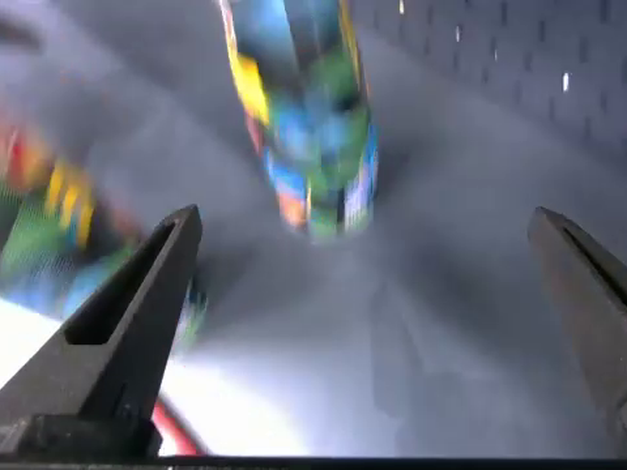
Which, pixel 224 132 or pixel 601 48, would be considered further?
pixel 224 132

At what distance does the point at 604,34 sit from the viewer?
21.6 cm

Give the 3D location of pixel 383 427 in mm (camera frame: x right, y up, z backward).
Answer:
(34, -94, -207)

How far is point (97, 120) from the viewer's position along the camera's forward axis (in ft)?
1.078

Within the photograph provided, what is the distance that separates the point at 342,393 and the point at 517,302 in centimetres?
10.5

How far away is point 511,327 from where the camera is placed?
21.9cm

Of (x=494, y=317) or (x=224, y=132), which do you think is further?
(x=224, y=132)

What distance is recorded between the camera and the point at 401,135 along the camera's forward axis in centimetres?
28.1

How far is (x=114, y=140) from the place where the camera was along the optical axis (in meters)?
0.317

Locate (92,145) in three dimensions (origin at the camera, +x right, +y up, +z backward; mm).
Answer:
(-161, 65, -318)

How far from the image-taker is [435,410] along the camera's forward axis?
0.678ft

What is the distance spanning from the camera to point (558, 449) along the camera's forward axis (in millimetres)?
193

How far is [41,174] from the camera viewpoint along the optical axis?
0.175m

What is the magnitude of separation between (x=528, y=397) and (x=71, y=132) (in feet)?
1.143

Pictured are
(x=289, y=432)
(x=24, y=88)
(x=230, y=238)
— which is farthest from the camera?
(x=24, y=88)

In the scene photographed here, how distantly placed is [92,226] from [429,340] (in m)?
0.170

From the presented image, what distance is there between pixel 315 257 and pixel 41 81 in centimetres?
28.4

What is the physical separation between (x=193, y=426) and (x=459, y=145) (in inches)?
8.88

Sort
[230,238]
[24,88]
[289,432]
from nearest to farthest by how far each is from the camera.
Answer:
[289,432] < [230,238] < [24,88]

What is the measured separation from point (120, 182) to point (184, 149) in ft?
0.159

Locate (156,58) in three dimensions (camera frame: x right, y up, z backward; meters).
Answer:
(-0.127, 0.144, -0.352)

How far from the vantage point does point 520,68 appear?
0.265 metres
